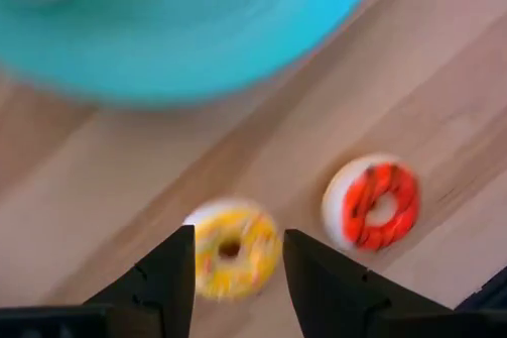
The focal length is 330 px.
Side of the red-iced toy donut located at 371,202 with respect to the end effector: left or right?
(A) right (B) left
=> A
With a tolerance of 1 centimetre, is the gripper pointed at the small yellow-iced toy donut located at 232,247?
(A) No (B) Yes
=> A
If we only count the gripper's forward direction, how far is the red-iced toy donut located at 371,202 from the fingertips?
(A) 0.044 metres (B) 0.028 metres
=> A
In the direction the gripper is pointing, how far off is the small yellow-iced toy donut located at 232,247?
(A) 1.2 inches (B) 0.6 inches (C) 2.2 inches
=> A
